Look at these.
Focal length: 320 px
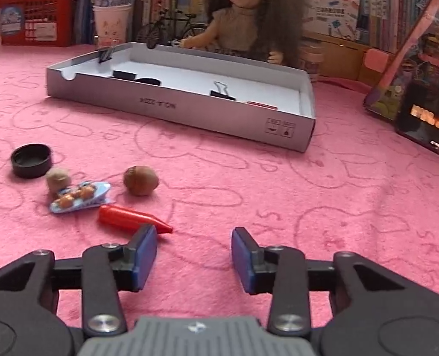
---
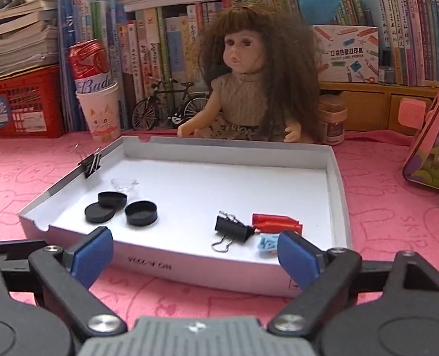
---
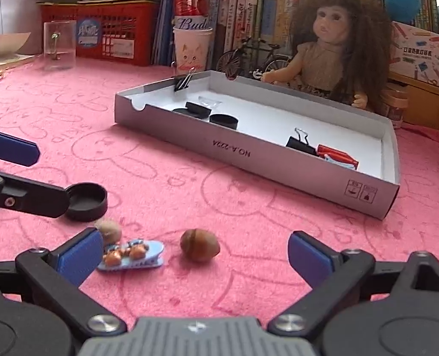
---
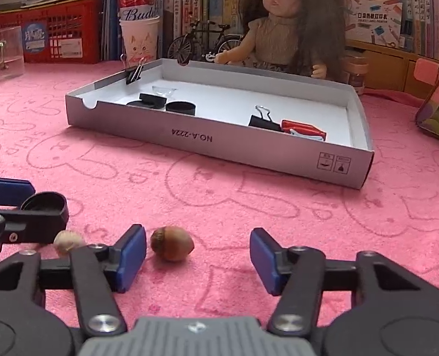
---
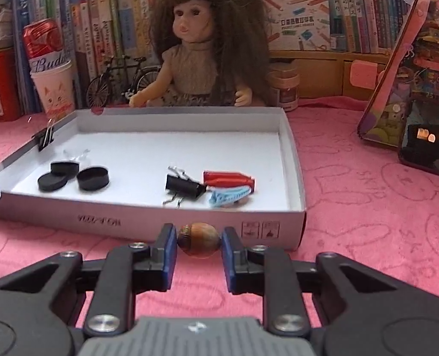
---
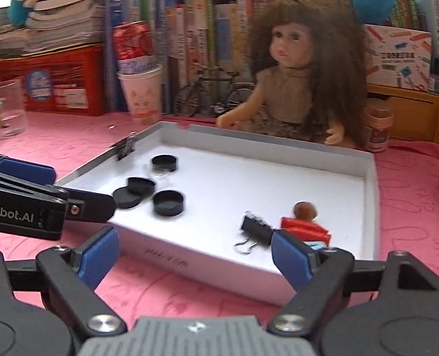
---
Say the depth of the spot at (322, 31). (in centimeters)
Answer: Depth: 36.1 cm.
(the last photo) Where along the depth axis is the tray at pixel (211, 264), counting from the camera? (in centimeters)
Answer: Estimated at 22.1 cm.
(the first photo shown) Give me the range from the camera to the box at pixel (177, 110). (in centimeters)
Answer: I'd estimate 30.4 cm.
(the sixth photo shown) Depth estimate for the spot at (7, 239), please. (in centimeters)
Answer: 26.6 cm from the camera.
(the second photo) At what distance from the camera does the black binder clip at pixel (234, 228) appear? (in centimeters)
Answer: Maybe 29.1 cm.
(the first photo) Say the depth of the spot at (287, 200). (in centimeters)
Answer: The camera is 22.9 cm from the spot at (287, 200).
